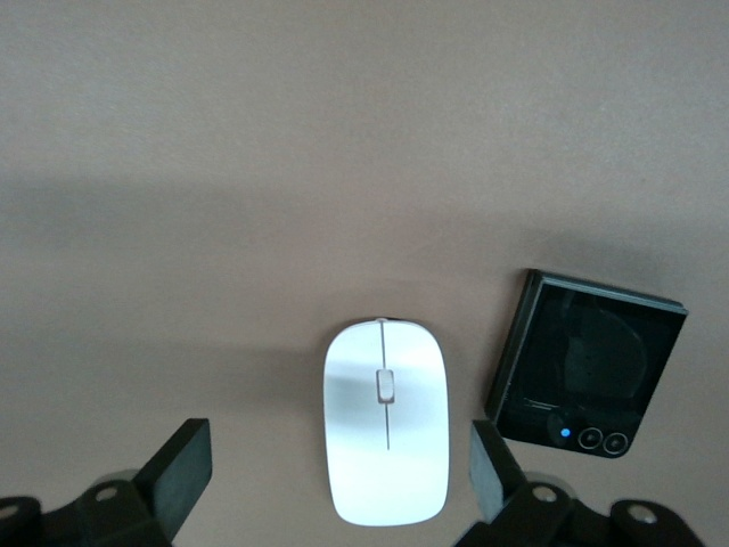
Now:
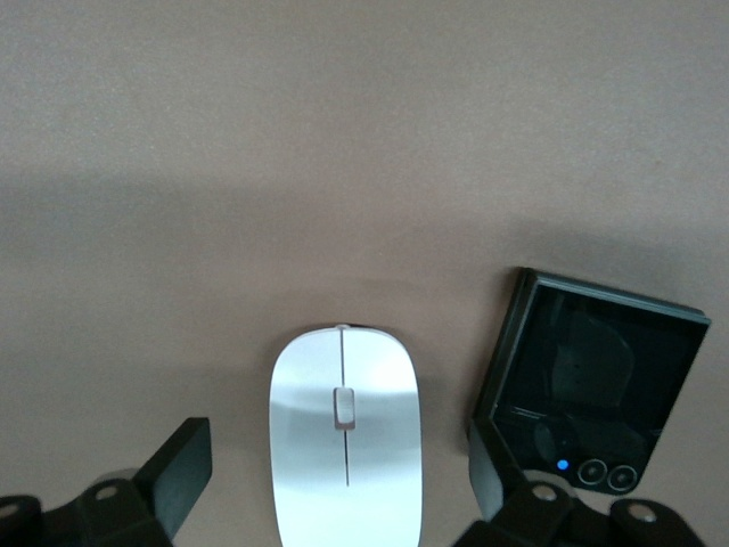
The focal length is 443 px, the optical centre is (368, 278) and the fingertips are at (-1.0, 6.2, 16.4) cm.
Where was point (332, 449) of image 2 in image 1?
[376, 422]
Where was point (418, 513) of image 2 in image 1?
[445, 473]
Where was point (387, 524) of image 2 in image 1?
[420, 482]
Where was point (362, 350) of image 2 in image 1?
[399, 339]
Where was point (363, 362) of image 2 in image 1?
[401, 350]
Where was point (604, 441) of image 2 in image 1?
[599, 414]
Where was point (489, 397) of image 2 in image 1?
[501, 382]
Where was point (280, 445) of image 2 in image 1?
[333, 419]
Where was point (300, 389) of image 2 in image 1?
[348, 372]
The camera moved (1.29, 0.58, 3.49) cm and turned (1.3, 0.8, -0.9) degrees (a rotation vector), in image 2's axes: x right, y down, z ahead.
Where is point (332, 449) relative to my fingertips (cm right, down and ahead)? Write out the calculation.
Same point in image 1: (376, 422)
Lens distortion: small
Without the rotation = (376, 422) rotated by (-1.3, -0.8, 0.9) degrees = (367, 433)
Parallax in x = 367 - 332 = 35 px
Pixels from centre = 367 - 368 = -1 px
Depth = (focal length · move right - pixels from centre · move ahead) / parallax = (443 · 1.29 - (-1) · 3.49) / 35 = (571.47 - (-3.49)) / 35 = 574.96 / 35 = 16.4 cm
Right of the camera = (x - centre x) · depth / focal length = (332 - 368) · 16.4 / 443 = -1.3 cm
Down from the camera = (y - centre y) · depth / focal length = (449 - 278) · 16.4 / 443 = 6.3 cm
From the fingertips = (right, down, depth) - fingertips = (-1.3, 6.3, 16.4) - (-1.0, 6.2, 16.4) = (-0.3, 0.1, 0.0) cm
Between the fingers? yes
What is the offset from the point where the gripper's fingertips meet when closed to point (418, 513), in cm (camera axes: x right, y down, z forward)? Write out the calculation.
Same point in image 1: (445, 473)
Lens distortion: small
Without the rotation = (445, 473) rotated by (-1.3, -0.8, 0.9) degrees = (436, 486)
Parallax in y = 486 - 513 = -27 px
Pixels from centre = 486 - 278 = 208 px
Depth = (focal length · move down - pixels from centre · move ahead) / parallax = (443 · 0.58 - 208 · 3.49) / (-27) = (256.94 - 725.92) / (-27) = -468.98 / (-27) = 17.4 cm
Right of the camera = (x - centre x) · depth / focal length = (418 - 368) · 17.4 / 443 = 2.0 cm
Down from the camera = (y - centre y) · depth / focal length = (513 - 278) · 17.4 / 443 = 9.2 cm
From the fingertips = (right, down, depth) - fingertips = (2.0, 9.2, 17.4) - (-1.0, 6.2, 16.4) = (3.0, 3.0, 1.0) cm
Between the fingers? no
